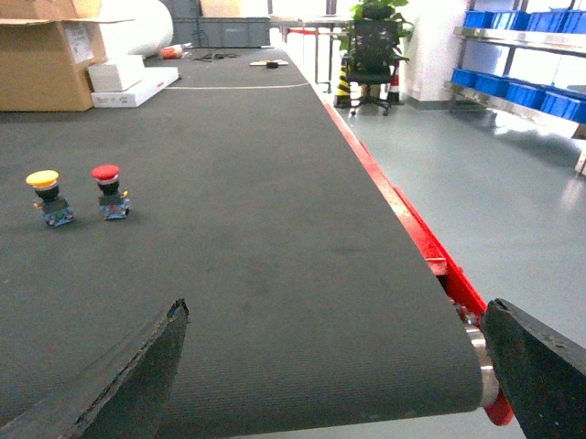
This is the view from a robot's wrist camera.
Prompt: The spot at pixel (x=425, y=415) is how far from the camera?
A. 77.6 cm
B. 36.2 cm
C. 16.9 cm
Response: B.

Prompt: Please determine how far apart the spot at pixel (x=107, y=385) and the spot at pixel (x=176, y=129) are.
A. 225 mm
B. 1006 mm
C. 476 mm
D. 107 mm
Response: B.

